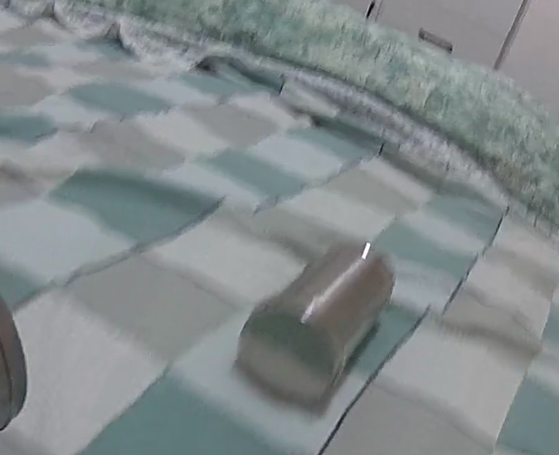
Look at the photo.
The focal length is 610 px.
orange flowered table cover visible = No
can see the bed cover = Yes
